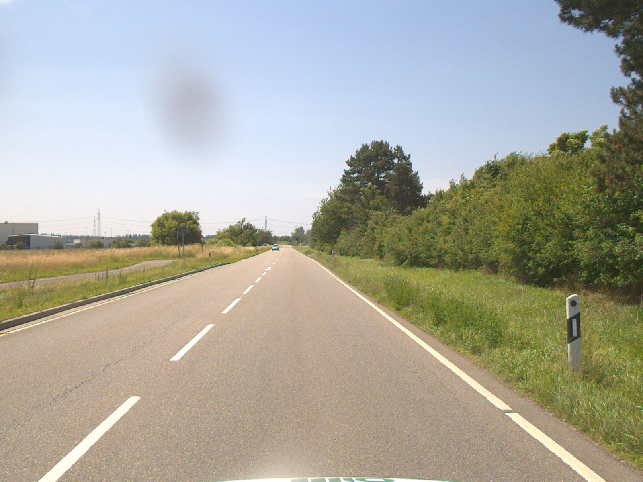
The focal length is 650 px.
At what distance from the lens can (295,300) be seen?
17.7 meters

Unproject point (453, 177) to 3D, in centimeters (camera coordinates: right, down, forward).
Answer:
(708, -324, 3500)

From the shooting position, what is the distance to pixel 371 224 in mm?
63328

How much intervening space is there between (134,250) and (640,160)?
205 feet

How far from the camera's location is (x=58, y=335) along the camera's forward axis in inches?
457

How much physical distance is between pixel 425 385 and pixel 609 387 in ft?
5.96

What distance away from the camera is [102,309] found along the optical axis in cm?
1632

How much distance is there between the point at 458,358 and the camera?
865 centimetres

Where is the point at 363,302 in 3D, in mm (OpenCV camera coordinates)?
(1112, 1541, 17189)

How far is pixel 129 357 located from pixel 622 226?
10.2 meters

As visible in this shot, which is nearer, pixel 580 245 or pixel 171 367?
pixel 171 367

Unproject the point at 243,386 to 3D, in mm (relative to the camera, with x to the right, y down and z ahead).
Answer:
(-854, 1511, 7080)

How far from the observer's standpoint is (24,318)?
13643 mm

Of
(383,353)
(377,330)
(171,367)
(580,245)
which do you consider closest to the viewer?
(171,367)

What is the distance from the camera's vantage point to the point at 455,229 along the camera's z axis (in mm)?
28271

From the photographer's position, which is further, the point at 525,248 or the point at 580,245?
the point at 525,248

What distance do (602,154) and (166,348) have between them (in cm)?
1148

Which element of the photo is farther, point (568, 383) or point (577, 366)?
point (577, 366)

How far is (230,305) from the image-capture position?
16163 mm

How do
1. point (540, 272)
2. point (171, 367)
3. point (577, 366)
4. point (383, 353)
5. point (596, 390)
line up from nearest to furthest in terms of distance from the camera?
point (596, 390), point (577, 366), point (171, 367), point (383, 353), point (540, 272)

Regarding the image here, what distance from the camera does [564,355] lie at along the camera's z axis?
727 cm

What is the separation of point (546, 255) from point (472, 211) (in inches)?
393

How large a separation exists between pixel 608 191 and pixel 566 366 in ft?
28.1
